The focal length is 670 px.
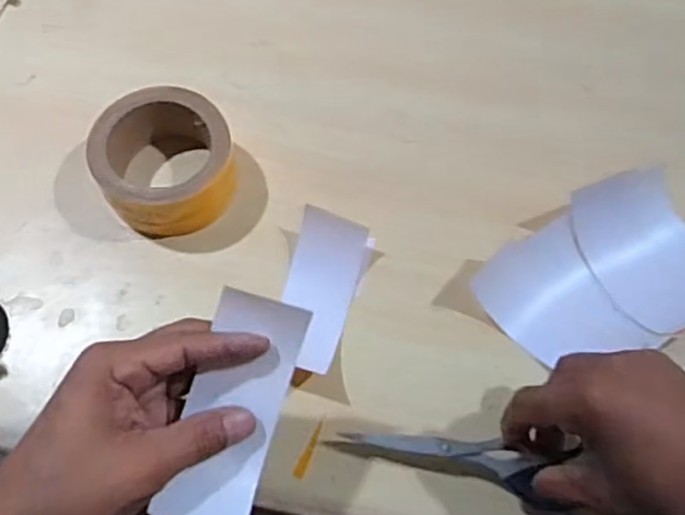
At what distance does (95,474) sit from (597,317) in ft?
1.148

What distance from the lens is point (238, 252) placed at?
20.00 inches

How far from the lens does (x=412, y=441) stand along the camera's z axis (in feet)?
1.441

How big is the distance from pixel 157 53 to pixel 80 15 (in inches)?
3.27

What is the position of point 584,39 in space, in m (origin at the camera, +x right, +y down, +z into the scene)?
(0.219, -0.199, 0.602)

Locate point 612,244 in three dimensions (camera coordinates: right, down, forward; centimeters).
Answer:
(20.4, -1.0, 50.8)

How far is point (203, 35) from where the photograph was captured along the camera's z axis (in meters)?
0.604

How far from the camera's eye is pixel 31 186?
1.722 ft

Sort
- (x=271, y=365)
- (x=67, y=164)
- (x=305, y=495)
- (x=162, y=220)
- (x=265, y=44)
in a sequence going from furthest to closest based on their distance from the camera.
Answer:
1. (x=265, y=44)
2. (x=67, y=164)
3. (x=162, y=220)
4. (x=305, y=495)
5. (x=271, y=365)

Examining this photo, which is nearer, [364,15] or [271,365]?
[271,365]

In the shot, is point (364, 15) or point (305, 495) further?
point (364, 15)

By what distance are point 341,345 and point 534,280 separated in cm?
15.1

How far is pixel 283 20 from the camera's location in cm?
61.1

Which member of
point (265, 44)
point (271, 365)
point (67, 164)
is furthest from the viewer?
point (265, 44)

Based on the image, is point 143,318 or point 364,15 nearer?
point 143,318

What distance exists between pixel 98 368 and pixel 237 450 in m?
0.086

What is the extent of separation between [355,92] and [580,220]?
0.210m

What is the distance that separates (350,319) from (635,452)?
0.672 ft

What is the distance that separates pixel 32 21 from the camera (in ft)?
1.951

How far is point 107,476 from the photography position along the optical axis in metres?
0.316

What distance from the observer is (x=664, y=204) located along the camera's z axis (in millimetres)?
516

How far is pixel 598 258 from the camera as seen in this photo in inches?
19.88

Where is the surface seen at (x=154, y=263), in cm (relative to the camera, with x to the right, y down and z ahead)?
(-14.1, 0.4, 50.2)
